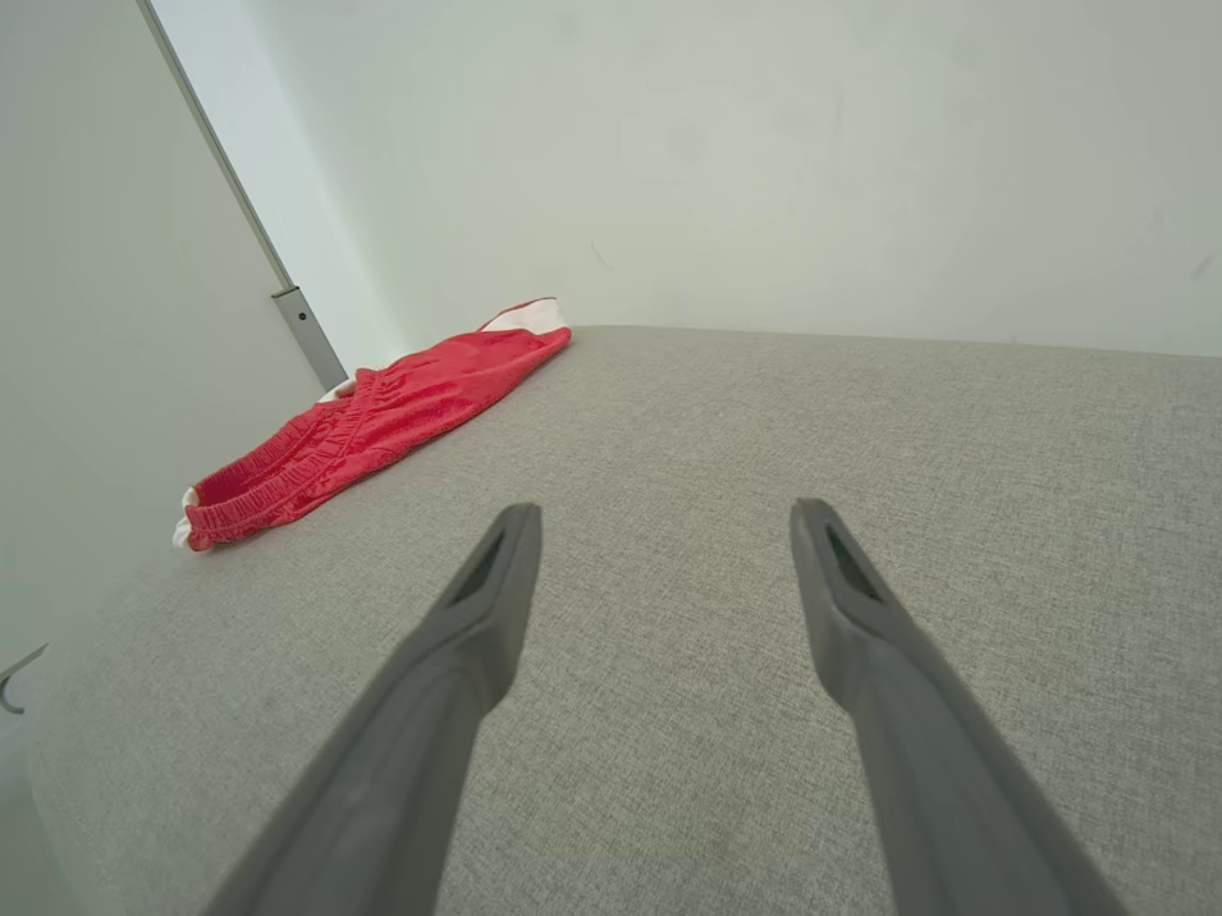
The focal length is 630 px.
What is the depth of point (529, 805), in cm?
19.3
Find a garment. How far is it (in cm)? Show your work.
Pixel: (406, 402)
Edges: (175, 532), (558, 310)
Span in the image = √((558 - 175)² + (532 - 310)²) = 443 px
Real span ≈ 31.7 cm
Distance from the camera = focal length × real span / span in the image = 630 × 31.7 / 443 = 45.1 cm
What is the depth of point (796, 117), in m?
0.53
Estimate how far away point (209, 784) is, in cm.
24.8
